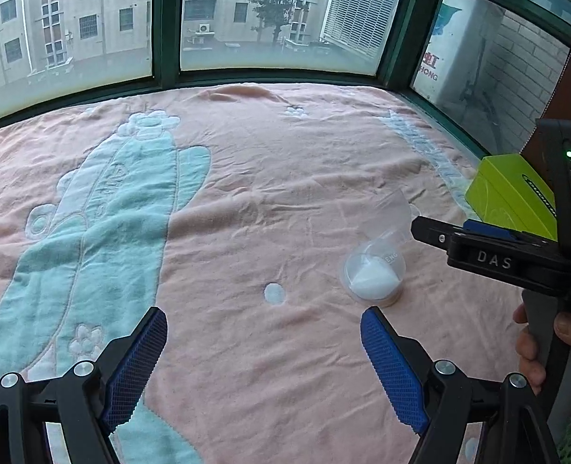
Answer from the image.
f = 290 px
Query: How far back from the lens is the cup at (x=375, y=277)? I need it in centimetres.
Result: About 26.7 cm
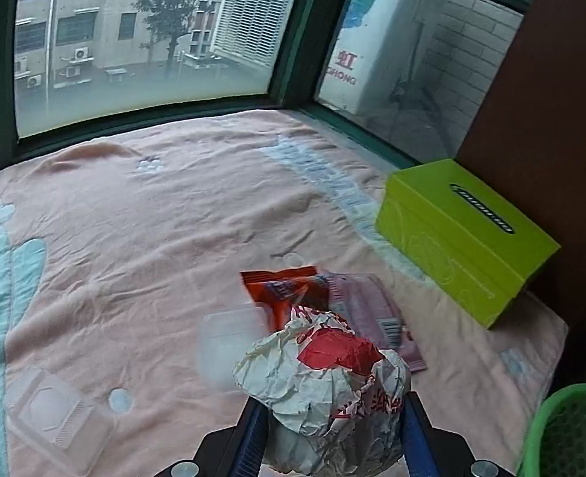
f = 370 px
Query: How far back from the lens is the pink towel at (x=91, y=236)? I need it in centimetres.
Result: About 37.3 cm
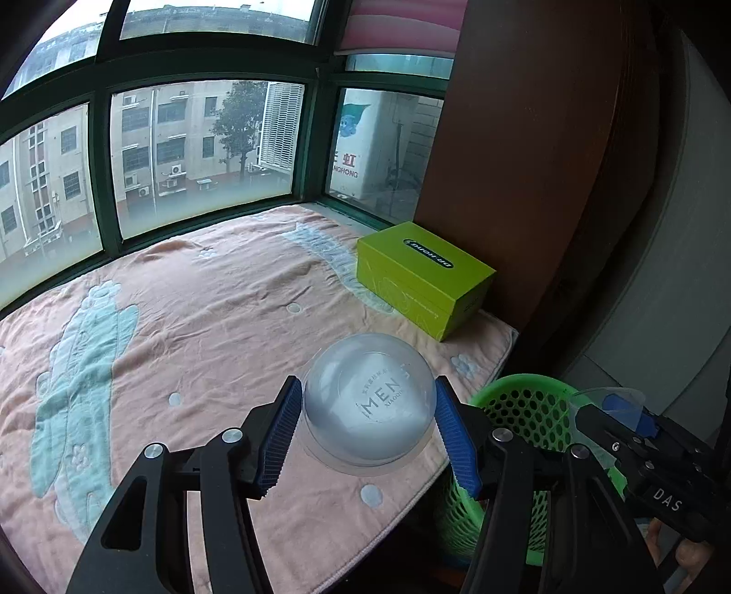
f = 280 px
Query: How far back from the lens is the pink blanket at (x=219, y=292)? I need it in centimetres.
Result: About 44.1 cm
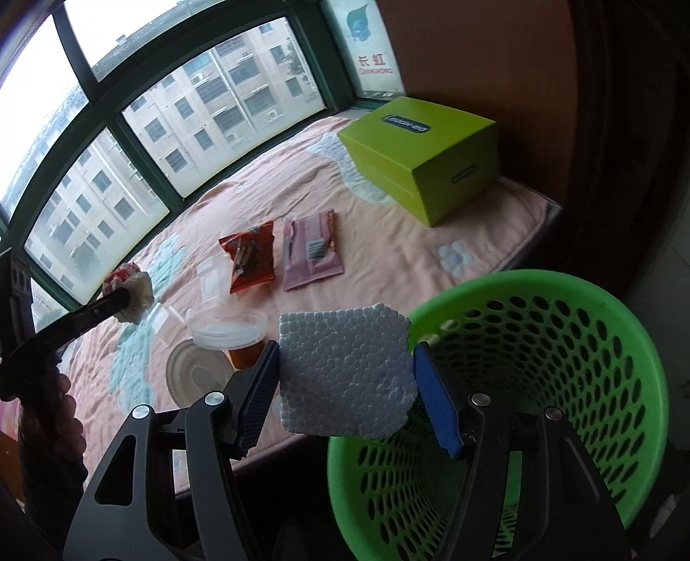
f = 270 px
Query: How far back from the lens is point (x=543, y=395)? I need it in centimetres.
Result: About 25.4 cm
